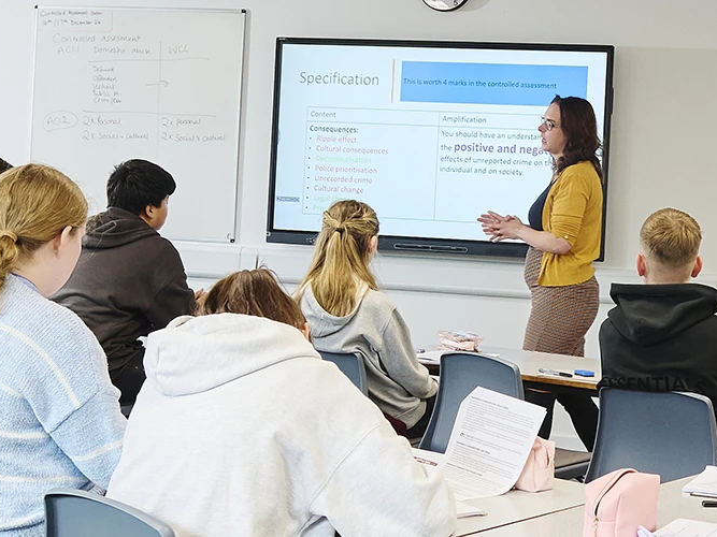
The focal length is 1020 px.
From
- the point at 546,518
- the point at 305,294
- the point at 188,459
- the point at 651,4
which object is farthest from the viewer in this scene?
the point at 651,4

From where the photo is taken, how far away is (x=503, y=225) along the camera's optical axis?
4490mm

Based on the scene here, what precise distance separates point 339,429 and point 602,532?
0.44m

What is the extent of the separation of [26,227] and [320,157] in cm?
358

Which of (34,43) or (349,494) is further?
(34,43)

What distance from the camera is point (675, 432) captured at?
274 centimetres

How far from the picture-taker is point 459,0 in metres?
5.33

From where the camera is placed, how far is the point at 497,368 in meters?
3.07

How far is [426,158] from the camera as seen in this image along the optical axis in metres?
5.35

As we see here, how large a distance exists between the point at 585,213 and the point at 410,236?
1.21 meters

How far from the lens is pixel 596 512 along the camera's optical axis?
1.62 m

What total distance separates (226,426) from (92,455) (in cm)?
39

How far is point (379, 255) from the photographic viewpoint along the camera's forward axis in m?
5.45

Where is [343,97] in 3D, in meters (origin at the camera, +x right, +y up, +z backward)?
(-0.08, 0.91, -5.40)

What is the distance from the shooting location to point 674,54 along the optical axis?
204 inches

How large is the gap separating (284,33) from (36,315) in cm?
396

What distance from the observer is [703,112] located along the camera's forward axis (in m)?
5.16

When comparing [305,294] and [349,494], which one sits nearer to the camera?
[349,494]

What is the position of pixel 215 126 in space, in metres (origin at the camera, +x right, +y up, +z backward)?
(-0.79, 0.79, -5.63)

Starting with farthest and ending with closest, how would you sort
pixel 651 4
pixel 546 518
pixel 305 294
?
pixel 651 4 > pixel 305 294 > pixel 546 518

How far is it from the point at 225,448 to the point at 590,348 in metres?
4.03

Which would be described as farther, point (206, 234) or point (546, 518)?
point (206, 234)

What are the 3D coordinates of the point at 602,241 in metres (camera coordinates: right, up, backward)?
(1.24, 0.14, -5.22)
